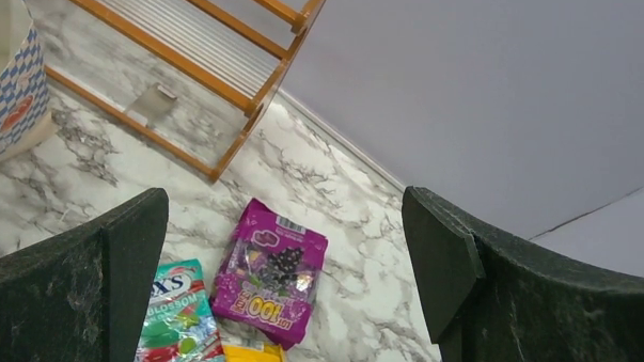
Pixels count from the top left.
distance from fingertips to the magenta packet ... 44.4 cm
